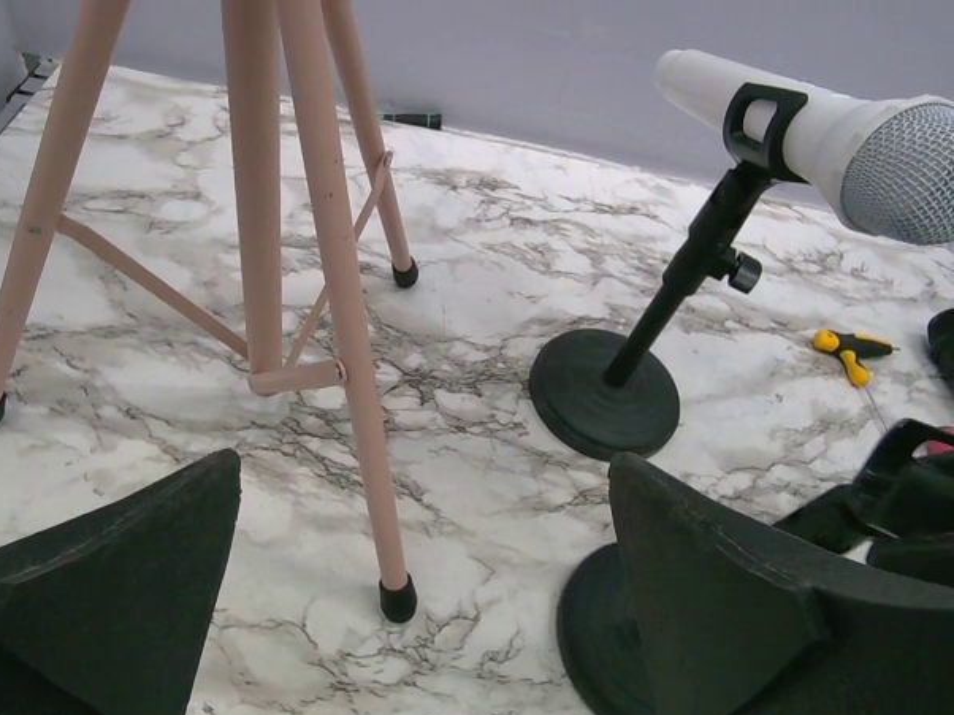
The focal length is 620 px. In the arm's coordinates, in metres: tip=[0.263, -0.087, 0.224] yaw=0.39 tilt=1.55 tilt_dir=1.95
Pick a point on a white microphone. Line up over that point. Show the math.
White microphone: at (878, 157)
Spot straight below the gripper: (352, 682)
Gap right in the image ≈ 0.152 m
Gap up in the image ≈ 0.119 m
Image right, in the arm's axes = (cos(yaw), sin(yaw)) = (cos(0.39), sin(0.39)) = (0.925, 0.380)
Image up, in the arm's axes = (-sin(yaw), cos(yaw)) = (-0.380, 0.925)
Move = gap right × image right + gap up × image up = 0.152 × (0.925, 0.380) + 0.119 × (-0.380, 0.925) = (0.095, 0.168) m
Goal = tip + move = (0.263, -0.087) + (0.095, 0.168) = (0.358, 0.081) m
Distance to move = √(0.095² + 0.168²) = 0.193 m
Lined up before the move (within 0.02 m)? 0.193 ≥ 0.02, so no
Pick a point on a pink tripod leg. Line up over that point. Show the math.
Pink tripod leg: at (26, 252)
Spot straight below the gripper: (352, 682)
Gap right in the image ≈ -0.165 m
Gap up in the image ≈ 0.135 m
Image right, in the arm's axes = (cos(yaw), sin(yaw)) = (cos(0.39), sin(0.39)) = (0.925, 0.380)
Image up, in the arm's axes = (-sin(yaw), cos(yaw)) = (-0.380, 0.925)
Move = gap right × image right + gap up × image up = -0.165 × (0.925, 0.380) + 0.135 × (-0.380, 0.925) = (-0.204, 0.062) m
Goal = tip + move = (0.263, -0.087) + (-0.204, 0.062) = (0.059, -0.025) m
Distance to move = √((-0.204)² + 0.062²) = 0.213 m
Lined up before the move (within 0.02 m)? 0.213 ≥ 0.02, so no
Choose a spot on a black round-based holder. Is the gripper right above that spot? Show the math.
Black round-based holder: at (602, 392)
Spot straight below the gripper: (352, 682)
Gap right in the image ≈ 0.154 m
Gap up in the image ≈ 0.191 m
Image right, in the arm's axes = (cos(yaw), sin(yaw)) = (cos(0.39), sin(0.39)) = (0.925, 0.380)
Image up, in the arm's axes = (-sin(yaw), cos(yaw)) = (-0.380, 0.925)
Move = gap right × image right + gap up × image up = 0.154 × (0.925, 0.380) + 0.191 × (-0.380, 0.925) = (0.070, 0.235) m
Goal = tip + move = (0.263, -0.087) + (0.070, 0.235) = (0.333, 0.148) m
Distance to move = √(0.070² + 0.235²) = 0.245 m
Lined up (within 0.02 m)? 0.245 ≥ 0.02, so no
